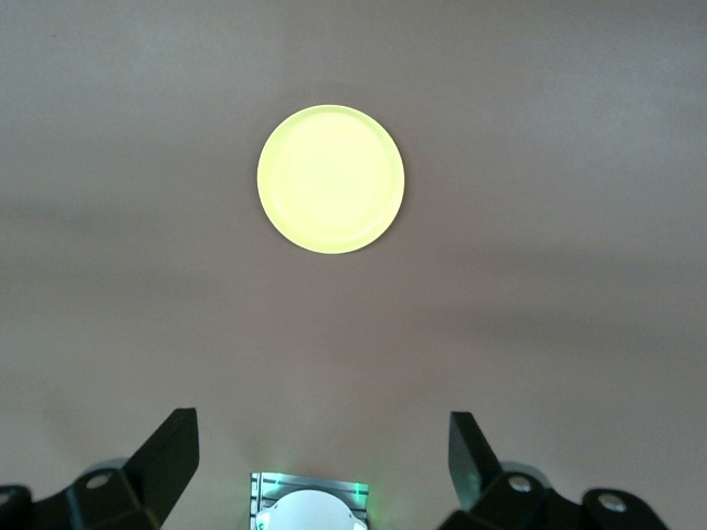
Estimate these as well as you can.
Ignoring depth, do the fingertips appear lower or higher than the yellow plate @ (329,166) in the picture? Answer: lower
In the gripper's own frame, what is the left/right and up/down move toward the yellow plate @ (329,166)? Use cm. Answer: 1.9 cm left; 14.3 cm up
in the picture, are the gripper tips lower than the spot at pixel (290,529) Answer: no
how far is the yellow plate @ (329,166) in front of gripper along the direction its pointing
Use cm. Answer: 40.0 cm
